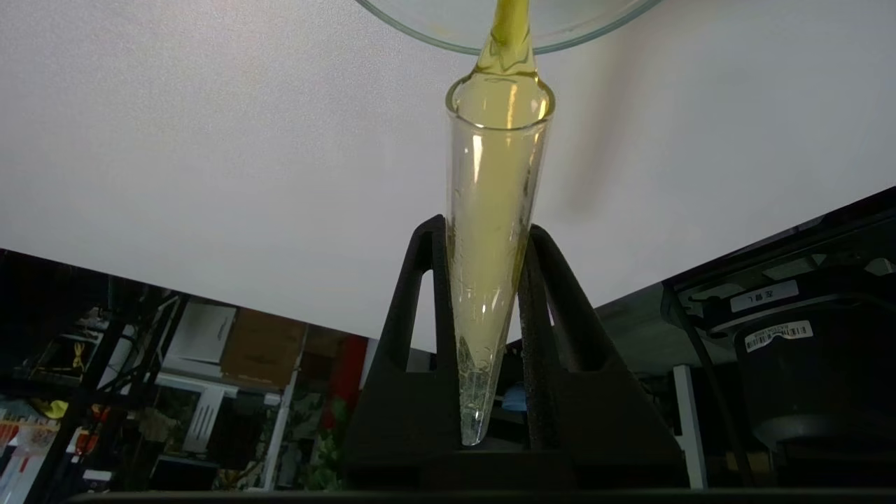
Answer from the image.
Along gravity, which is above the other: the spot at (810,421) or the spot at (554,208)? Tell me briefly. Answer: Of the spot at (810,421) and the spot at (554,208), the spot at (810,421) is higher.
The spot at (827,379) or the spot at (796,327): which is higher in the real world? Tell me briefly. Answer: Of the spot at (827,379) and the spot at (796,327), the spot at (827,379) is higher.
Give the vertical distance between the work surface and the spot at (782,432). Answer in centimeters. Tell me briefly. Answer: The spot at (782,432) is 8.4 centimetres above the work surface.
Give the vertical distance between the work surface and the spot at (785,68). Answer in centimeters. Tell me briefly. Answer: Relative to the work surface, the height of the spot at (785,68) is 0.0 centimetres.
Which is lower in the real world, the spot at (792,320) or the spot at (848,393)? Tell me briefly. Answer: Of the spot at (792,320) and the spot at (848,393), the spot at (792,320) is lower.
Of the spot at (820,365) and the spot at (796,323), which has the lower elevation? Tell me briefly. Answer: The one that's lower is the spot at (796,323).
